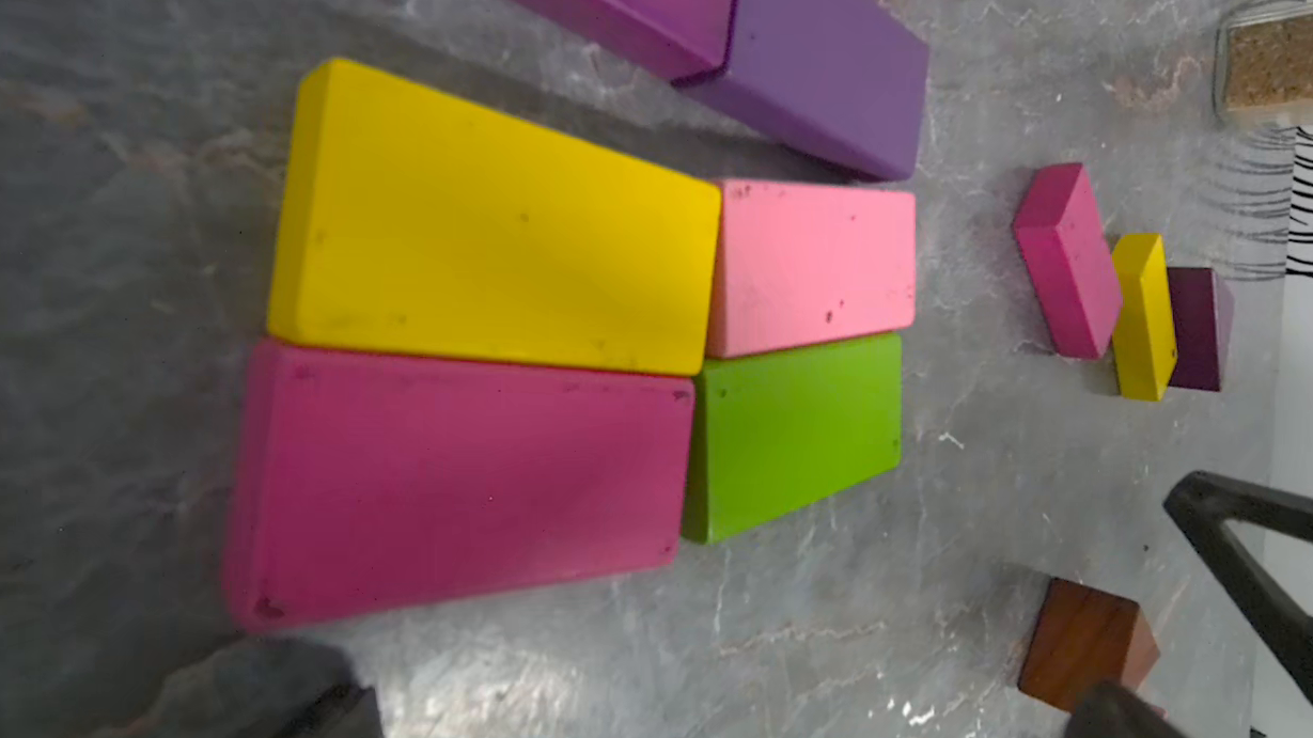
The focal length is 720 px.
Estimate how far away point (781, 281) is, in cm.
13.1
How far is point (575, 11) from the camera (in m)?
0.106
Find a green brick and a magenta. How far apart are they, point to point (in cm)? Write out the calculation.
Green brick: pixel (792, 429), depth ≈ 13.5 cm
Magenta: pixel (455, 472), depth ≈ 9.0 cm
Difference across the image ≈ 4.7 cm
Depth difference = 13.5 − 9.0 = 4.5 cm
Total distance = √(difference across the image² + depth difference²) = √(4.7² + 4.5²) = 6.5 cm
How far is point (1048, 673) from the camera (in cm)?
24.7
